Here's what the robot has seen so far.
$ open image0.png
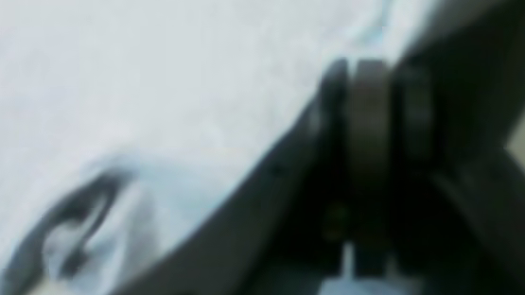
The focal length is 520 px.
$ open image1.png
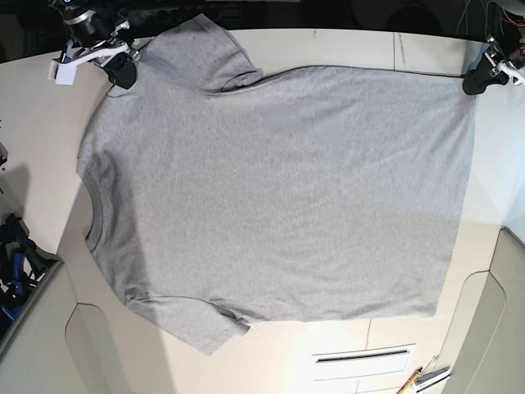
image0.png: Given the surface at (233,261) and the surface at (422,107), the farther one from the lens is the surface at (422,107).
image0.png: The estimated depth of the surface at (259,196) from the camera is 8.3 centimetres.
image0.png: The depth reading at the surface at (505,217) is 6.9 centimetres.
